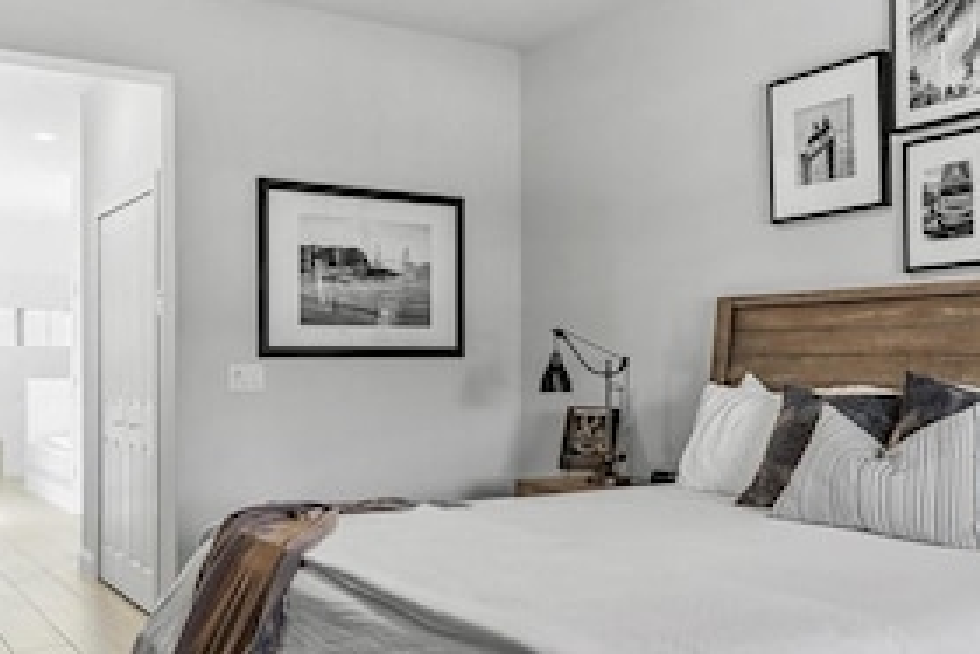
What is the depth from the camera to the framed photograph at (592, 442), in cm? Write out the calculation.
Opposite edges: (589, 404), (589, 475)
Actual size across the view ≈ 30.7 cm
Size in pixels = 475 − 404 = 71 px
Focal length ≈ 1050 px
Depth = focal length × actual size / size in pixels = 1050 × 30.7 / 71 = 454.0 cm
